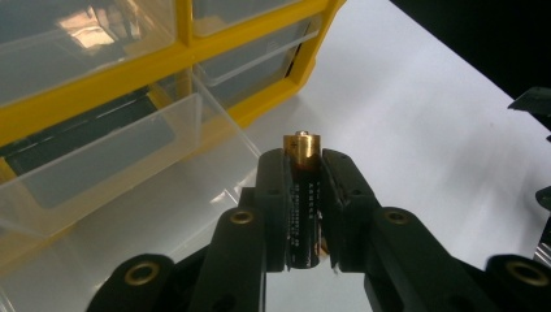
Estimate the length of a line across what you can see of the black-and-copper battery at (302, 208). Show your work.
Physical size ≈ 4.4 cm
Endpoints: (302, 131), (302, 268)
Size in the image = 268 - 131 = 137 px
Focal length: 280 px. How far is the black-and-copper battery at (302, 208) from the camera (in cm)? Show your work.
Depth = focal length · physical size / size in the image = 280 · 4.4 / 137 = 9.0 cm
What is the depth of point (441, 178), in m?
0.317
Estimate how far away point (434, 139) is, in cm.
34.1
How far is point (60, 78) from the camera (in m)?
0.124
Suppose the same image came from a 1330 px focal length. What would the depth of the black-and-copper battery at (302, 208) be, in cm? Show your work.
Depth = focal length · physical size / size in the image = 1330 · 4.4 / 137 = 42.7 cm
